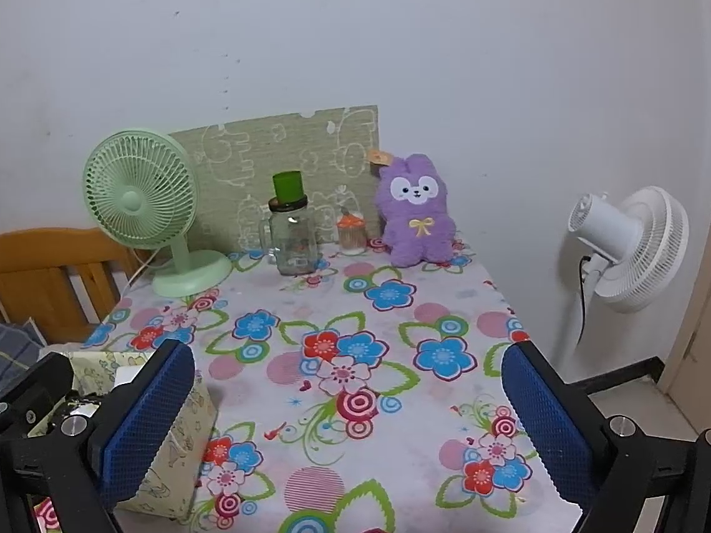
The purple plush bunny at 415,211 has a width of 12.5 centimeters.
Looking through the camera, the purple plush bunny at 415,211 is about 69.3 centimeters away.
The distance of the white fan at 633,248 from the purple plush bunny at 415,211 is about 48.1 centimeters.
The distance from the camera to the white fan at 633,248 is 63.9 centimeters.
